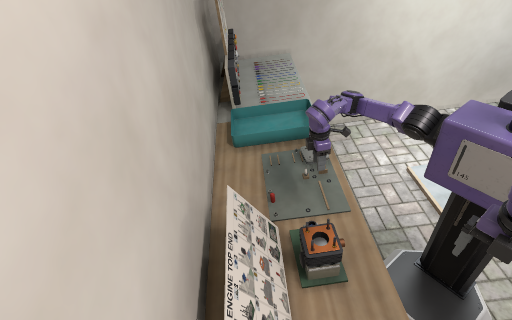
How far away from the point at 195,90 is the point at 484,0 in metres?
2.56

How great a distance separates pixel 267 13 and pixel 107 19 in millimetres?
1993

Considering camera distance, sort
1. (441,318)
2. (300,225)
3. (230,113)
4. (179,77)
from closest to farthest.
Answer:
1. (179,77)
2. (300,225)
3. (441,318)
4. (230,113)

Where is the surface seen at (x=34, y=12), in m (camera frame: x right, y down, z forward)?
(-0.270, -0.180, 0.350)

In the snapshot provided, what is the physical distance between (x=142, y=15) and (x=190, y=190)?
0.53 meters

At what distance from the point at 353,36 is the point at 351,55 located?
16.3 cm

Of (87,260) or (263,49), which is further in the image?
(263,49)

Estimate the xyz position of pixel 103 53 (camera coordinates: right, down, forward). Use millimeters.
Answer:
(-268, -187, 505)

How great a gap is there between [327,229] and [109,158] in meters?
0.67

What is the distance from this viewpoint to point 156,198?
65.8cm

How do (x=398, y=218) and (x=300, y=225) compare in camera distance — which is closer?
(x=300, y=225)

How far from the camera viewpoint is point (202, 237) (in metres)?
1.04

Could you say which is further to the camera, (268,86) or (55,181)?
(268,86)

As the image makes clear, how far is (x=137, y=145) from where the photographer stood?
0.59m

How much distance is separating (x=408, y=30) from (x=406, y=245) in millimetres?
1777

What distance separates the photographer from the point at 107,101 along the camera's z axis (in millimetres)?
496

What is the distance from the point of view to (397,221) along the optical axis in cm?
203.0

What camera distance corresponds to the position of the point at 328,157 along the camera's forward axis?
1345 mm

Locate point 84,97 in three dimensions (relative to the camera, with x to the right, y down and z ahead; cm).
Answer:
(-25.7, -9.4, 43.0)

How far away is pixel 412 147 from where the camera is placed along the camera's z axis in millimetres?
2592

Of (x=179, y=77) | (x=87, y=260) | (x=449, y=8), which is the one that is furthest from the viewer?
(x=449, y=8)

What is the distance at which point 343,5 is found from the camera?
2.28 metres

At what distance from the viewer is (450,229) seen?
4.091ft
